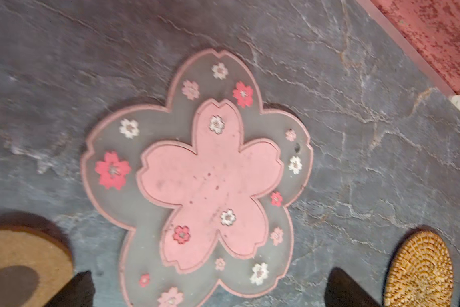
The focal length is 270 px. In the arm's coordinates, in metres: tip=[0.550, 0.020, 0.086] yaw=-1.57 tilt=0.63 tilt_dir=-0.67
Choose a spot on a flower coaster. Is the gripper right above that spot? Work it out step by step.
Flower coaster: at (195, 170)
Where the gripper would land: (158, 226)
Error right in the picture ≈ 0.022 m
Error up in the picture ≈ 0.030 m
Picture right, in the arm's axes = (cos(yaw), sin(yaw)) = (cos(-1.57), sin(-1.57)) = (0.001, -1.000)
Picture up, in the arm's axes = (-sin(yaw), cos(yaw)) = (1.000, 0.001)
Move = error right × picture right + error up × picture up = 0.022 × (0.001, -1.000) + 0.030 × (1.000, 0.001) = (0.030, -0.022) m
Goal = tip + move = (0.550, 0.020) + (0.030, -0.022) = (0.580, -0.002) m
Length of the move = √(0.030² + (-0.022)²) = 0.037 m
Lined up (within 0.02 m)? 0.037 ≥ 0.02, so no
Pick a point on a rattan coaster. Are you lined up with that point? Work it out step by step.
Rattan coaster: at (419, 280)
Where the gripper would land: (158, 226)
Error right in the picture ≈ 0.254 m
Error up in the picture ≈ -0.082 m
Picture right, in the arm's axes = (cos(yaw), sin(yaw)) = (cos(-1.57), sin(-1.57)) = (0.001, -1.000)
Picture up, in the arm's axes = (-sin(yaw), cos(yaw)) = (1.000, 0.001)
Move = error right × picture right + error up × picture up = 0.254 × (0.001, -1.000) + (-0.082) × (1.000, 0.001) = (-0.082, -0.254) m
Goal = tip + move = (0.550, 0.020) + (-0.082, -0.254) = (0.468, -0.234) m
Length of the move = √((-0.082)² + (-0.254)²) = 0.267 m
Lined up (within 0.02 m)? 0.267 ≥ 0.02, so no
